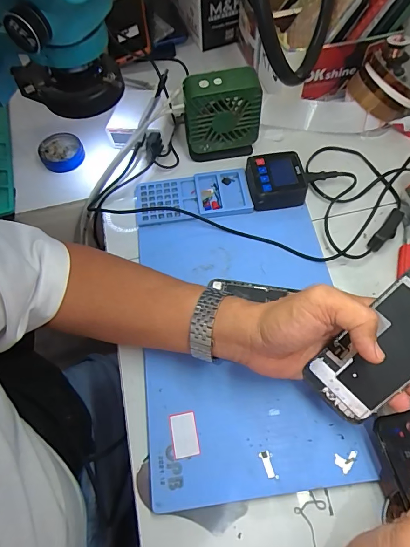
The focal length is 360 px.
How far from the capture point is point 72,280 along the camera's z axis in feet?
1.16

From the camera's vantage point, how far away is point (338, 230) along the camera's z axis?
1.494ft

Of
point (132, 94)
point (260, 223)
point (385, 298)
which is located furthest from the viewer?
point (132, 94)

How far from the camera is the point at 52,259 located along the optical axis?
0.35 metres

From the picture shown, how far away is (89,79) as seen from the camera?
1.282 ft

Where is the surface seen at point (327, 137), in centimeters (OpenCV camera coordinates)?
(18.3, -20.4, 53.2)

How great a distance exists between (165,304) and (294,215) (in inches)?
8.83

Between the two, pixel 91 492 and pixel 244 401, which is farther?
pixel 91 492

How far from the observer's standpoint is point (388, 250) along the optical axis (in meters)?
0.44

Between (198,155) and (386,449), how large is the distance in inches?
16.28

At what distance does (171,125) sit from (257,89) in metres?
0.15

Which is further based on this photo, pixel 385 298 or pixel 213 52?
pixel 213 52

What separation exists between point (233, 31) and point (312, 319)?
595mm

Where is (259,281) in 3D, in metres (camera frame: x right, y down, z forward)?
(0.063, 0.009, 0.413)

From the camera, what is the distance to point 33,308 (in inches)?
13.38

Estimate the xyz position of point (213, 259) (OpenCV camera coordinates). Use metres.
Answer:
(0.010, -0.017, 0.430)

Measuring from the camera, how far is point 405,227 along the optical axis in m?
0.44

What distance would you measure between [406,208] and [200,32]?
0.47 m

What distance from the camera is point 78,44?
0.34 meters

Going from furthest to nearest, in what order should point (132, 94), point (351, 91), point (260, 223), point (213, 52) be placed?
1. point (213, 52)
2. point (132, 94)
3. point (351, 91)
4. point (260, 223)

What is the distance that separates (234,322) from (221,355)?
1.60 inches

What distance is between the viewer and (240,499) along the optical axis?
12.36 inches

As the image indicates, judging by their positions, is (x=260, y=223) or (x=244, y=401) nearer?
(x=244, y=401)
